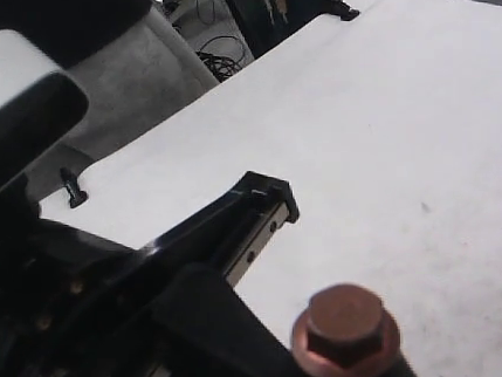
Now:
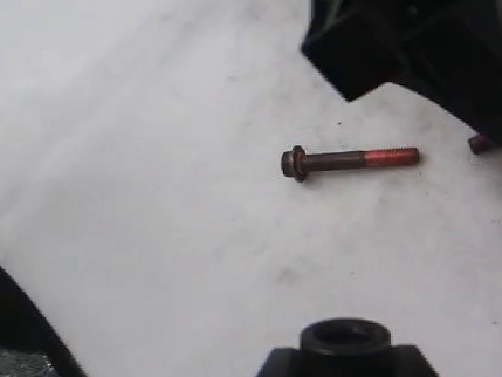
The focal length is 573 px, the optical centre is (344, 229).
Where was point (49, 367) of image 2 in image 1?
out of view
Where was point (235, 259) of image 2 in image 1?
out of view
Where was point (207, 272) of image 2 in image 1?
out of view
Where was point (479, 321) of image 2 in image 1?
out of view
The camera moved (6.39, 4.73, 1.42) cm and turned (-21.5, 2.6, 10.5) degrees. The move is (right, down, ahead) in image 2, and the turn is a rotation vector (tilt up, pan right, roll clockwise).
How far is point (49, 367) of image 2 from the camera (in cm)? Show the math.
Same point in image 1: out of view, so can't triangulate
Estimated depth ~ 33.7 cm
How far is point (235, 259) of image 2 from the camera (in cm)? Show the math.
Same point in image 1: out of view, so can't triangulate
Estimated depth ~ 31.9 cm
